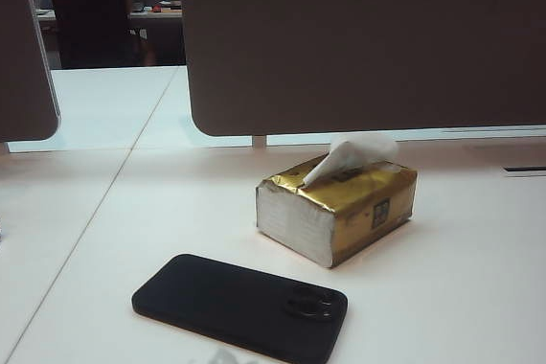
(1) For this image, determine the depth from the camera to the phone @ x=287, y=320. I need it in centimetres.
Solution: 32.1
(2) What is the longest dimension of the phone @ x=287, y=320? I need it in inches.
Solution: 6.3
